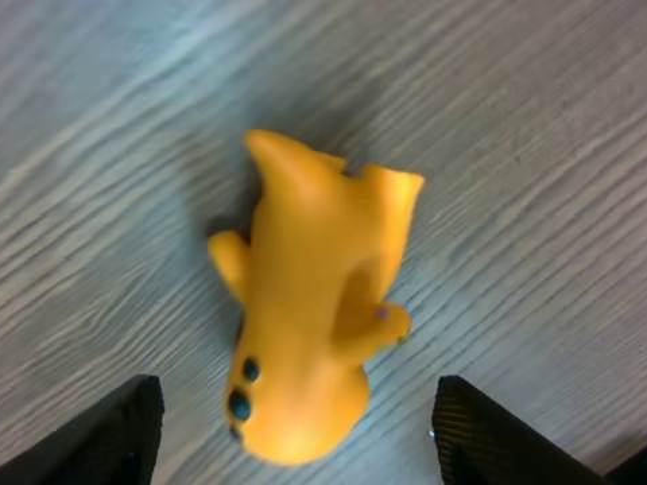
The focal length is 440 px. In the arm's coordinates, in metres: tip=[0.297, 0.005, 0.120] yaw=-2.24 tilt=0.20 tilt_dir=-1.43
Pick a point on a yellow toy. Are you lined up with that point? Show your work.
Yellow toy: pixel (314, 324)
Spot straight below the gripper: (262, 274)
Error right in the picture ≈ 0.018 m
Error up in the picture ≈ -0.015 m
Picture right, in the arm's axes = (cos(yaw), sin(yaw)) = (cos(-2.24), sin(-2.24)) = (-0.620, -0.784)
Picture up, in the arm's axes = (-sin(yaw), cos(yaw)) = (0.784, -0.620)
Move = error right · picture right + error up · picture up = 0.018 · (-0.620, -0.784) + (-0.015) · (0.784, -0.620) = (-0.023, -0.005) m
Goal = tip + move = (0.297, 0.005) + (-0.023, -0.005) = (0.274, 0.000) m
Length of the move = √((-0.023)² + (-0.005)²) = 0.024 m
Lined up (within 0.02 m)? 0.024 ≥ 0.02, so no
